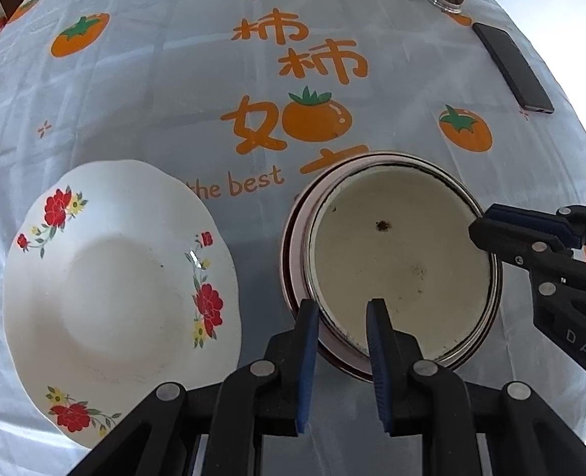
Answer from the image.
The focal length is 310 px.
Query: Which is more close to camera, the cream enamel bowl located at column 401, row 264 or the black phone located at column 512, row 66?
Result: the cream enamel bowl
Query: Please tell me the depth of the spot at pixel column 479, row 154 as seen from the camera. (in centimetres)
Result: 24.5 cm
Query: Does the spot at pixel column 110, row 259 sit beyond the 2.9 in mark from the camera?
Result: yes
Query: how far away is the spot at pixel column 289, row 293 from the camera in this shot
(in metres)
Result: 0.138 m
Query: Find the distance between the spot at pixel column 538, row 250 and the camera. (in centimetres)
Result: 10.2 cm
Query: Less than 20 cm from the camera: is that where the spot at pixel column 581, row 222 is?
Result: yes
